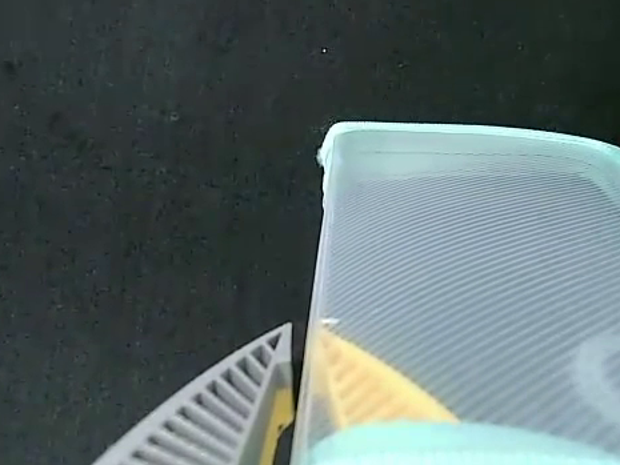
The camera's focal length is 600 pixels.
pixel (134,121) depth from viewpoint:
23.9 cm
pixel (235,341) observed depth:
24.2 cm
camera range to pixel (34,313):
24.4 cm
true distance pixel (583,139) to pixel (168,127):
16.1 cm
